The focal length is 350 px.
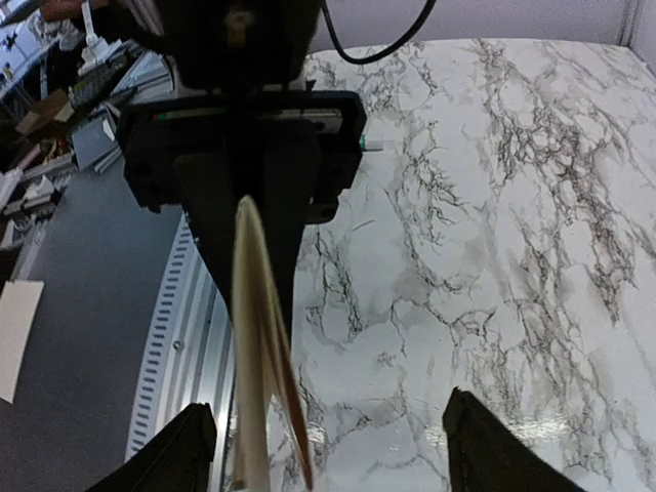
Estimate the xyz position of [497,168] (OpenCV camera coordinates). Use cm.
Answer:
(21.5, -9.1, 38.5)

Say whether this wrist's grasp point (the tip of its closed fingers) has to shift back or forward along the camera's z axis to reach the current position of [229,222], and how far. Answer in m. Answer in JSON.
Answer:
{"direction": "forward", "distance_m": 0.022}

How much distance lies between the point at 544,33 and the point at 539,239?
542mm

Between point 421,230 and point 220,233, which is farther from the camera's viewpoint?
point 421,230

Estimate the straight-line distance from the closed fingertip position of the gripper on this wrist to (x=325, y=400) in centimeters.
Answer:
22.7

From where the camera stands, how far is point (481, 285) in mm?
321

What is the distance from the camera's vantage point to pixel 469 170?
15.50 inches

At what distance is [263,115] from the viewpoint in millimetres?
125

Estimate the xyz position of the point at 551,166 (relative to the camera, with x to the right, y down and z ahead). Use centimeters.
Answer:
(28.8, -9.6, 36.8)

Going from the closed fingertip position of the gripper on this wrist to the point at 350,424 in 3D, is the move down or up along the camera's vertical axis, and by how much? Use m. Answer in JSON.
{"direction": "down", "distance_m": 0.108}

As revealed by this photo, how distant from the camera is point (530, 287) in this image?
0.305m

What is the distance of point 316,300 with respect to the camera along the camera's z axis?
357mm

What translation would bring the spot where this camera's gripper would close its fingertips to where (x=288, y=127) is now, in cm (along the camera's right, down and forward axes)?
(-1.2, -9.4, 3.0)

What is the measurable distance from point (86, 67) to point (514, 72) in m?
1.368

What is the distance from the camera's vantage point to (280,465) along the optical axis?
10.89 inches

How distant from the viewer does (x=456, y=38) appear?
594 mm

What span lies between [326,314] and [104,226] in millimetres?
414

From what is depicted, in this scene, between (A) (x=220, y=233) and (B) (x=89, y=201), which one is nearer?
(A) (x=220, y=233)

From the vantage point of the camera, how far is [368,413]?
286 mm

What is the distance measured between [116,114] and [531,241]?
80.5 cm

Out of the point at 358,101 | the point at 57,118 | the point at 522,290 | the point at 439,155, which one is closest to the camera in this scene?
the point at 358,101

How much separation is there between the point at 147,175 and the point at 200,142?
2.6 cm

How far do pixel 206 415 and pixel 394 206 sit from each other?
335 mm

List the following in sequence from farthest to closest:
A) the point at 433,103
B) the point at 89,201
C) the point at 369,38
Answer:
the point at 369,38 > the point at 89,201 > the point at 433,103

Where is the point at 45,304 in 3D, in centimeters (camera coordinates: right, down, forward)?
(-45.7, 10.2, 46.2)

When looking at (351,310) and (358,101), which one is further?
(351,310)

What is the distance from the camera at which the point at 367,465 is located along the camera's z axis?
26.2cm
